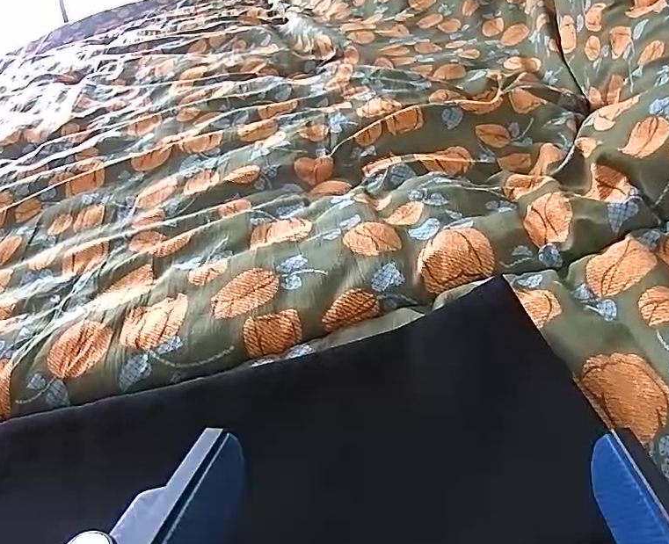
Prompt: which one closer to camera, the surface at (208, 170) or the surface at (212, 306)? Answer in a sentence.
Response: The surface at (212, 306) is in front.

Prompt: which one closer to camera, the surface at (121, 199) or the surface at (75, 278)? Answer in a sentence.
Response: The surface at (75, 278) is in front.

Prompt: which one closer to camera, the surface at (449, 132) or the surface at (29, 201)? Answer in a sentence.
Response: The surface at (449, 132) is in front.

Prompt: What's the z-distance of the surface at (433, 199) from the camera? Measure in centimeters. Answer in a sentence.
Response: It's roughly 34.9 cm from the lens.

